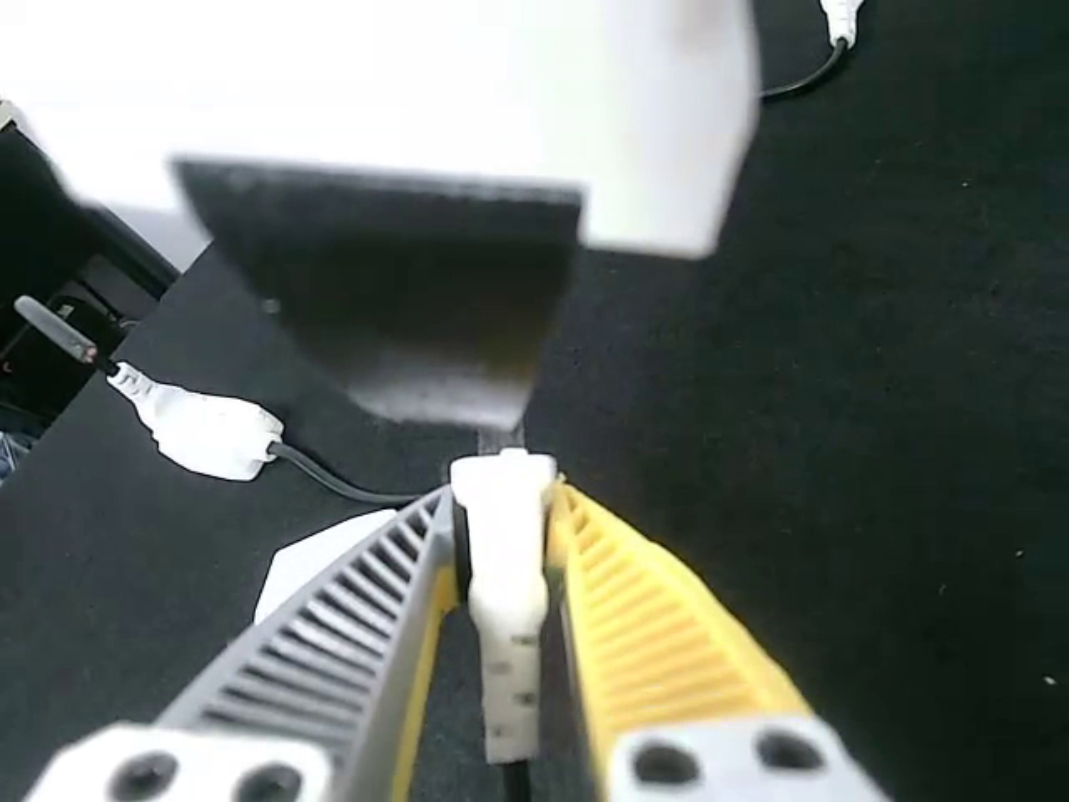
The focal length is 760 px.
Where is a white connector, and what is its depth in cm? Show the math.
Pixel: (505, 620)
Opposite edges: (504, 450), (504, 762)
Apparent span = 762 - 450 = 312 px
Real span ≈ 4.5 cm
Depth = focal length × real span / apparent span = 760 × 4.5 / 312 = 11.0 cm
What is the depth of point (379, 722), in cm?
8.1
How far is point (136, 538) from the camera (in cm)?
34.2
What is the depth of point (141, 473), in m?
0.373
